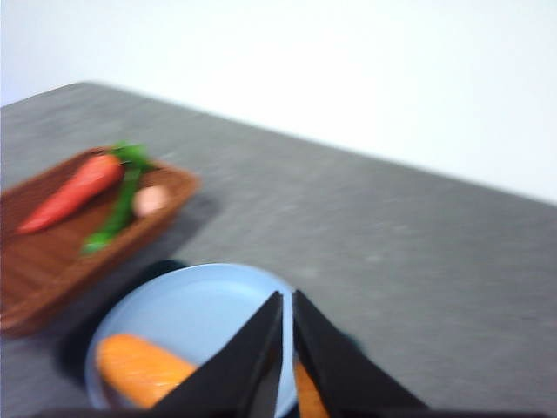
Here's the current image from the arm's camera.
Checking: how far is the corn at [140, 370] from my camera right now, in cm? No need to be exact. 32 cm
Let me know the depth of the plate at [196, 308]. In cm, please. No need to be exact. 42 cm
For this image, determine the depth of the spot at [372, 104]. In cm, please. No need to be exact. 71 cm
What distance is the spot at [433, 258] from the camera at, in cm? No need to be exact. 53 cm
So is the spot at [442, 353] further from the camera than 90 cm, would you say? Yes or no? No
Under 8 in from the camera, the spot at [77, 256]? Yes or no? No
